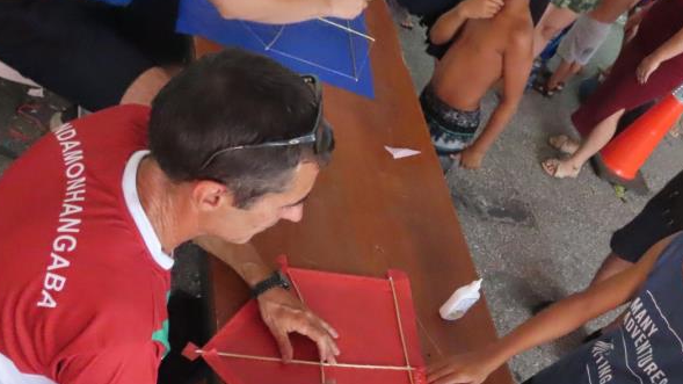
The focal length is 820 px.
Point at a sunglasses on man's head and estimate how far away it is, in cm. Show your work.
Pixel: (310, 137)
Edge pixels: (201, 169), (322, 120)
Size in pixels = √((322 - 201)² + (169 - 120)²) = 131 px
Actual size ≈ 17.9 cm
Depth = focal length × actual size / size in pixels = 820 × 17.9 / 131 = 112.0 cm
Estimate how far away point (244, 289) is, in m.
1.329
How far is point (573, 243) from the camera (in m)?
3.043
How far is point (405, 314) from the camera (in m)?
1.399
